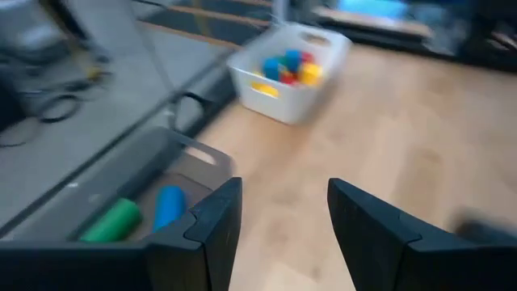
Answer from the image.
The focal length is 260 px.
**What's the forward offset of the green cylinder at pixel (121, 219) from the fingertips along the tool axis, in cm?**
16 cm

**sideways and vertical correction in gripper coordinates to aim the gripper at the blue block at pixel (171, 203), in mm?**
Left by 117 mm, down by 113 mm

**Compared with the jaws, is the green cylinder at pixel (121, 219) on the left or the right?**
Left

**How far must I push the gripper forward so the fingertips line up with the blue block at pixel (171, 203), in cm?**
17 cm

